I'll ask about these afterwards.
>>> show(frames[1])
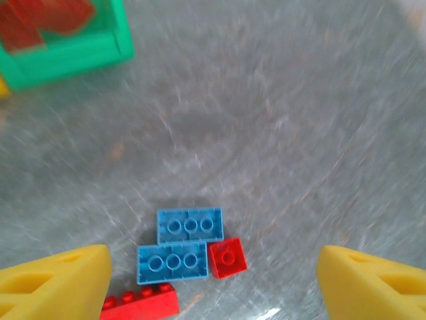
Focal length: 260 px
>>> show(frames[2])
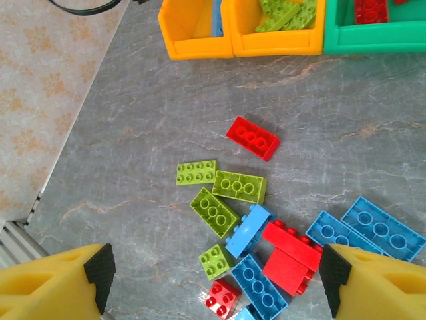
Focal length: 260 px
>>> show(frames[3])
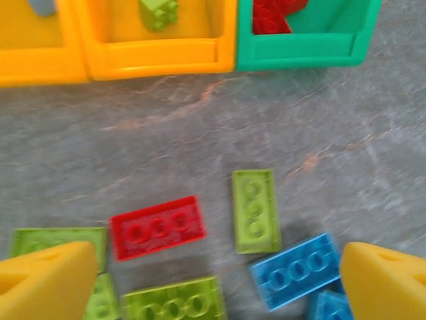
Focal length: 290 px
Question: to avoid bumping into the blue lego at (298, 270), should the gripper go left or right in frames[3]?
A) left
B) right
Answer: A)

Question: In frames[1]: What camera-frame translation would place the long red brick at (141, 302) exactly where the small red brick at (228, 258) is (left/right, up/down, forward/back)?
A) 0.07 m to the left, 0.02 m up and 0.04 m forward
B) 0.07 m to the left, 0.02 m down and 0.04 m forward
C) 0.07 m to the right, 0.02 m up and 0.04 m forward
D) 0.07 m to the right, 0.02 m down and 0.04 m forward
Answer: C)

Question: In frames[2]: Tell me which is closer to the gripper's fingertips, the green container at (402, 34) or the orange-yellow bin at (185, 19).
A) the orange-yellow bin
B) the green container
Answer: B)

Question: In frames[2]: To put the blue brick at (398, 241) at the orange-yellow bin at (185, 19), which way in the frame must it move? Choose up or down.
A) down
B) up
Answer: B)

